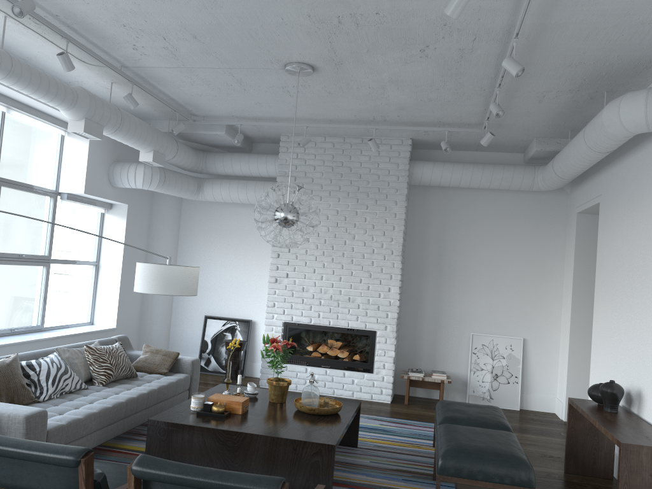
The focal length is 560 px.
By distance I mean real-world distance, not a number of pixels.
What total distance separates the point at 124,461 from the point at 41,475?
1.81 m

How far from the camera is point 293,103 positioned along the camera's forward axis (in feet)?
19.3

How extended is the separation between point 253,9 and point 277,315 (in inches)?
162

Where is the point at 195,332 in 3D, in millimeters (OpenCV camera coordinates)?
(-1820, 1233, 7895)

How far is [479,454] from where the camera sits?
11.5ft

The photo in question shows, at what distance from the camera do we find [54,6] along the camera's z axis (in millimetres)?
3997

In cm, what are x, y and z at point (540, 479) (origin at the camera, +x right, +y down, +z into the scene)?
(171, 187, 449)

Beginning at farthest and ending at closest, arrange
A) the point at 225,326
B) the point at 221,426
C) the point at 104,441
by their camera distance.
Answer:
the point at 225,326, the point at 104,441, the point at 221,426

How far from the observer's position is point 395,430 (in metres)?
5.54

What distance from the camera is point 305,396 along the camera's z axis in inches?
176

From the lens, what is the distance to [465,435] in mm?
3845

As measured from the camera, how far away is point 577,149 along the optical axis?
16.6 ft

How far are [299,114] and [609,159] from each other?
322cm

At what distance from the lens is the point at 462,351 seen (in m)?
7.22

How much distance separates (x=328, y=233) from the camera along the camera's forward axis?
7.03 meters

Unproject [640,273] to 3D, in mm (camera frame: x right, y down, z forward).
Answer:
(2495, 230, 4475)

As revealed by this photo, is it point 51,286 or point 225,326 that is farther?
point 51,286

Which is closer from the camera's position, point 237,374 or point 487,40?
point 487,40

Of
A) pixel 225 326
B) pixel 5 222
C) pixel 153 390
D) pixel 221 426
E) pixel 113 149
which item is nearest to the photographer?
pixel 221 426

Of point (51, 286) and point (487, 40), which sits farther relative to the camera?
point (51, 286)

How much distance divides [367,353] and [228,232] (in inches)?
103

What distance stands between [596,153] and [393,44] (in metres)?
2.02

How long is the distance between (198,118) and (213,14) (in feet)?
9.71
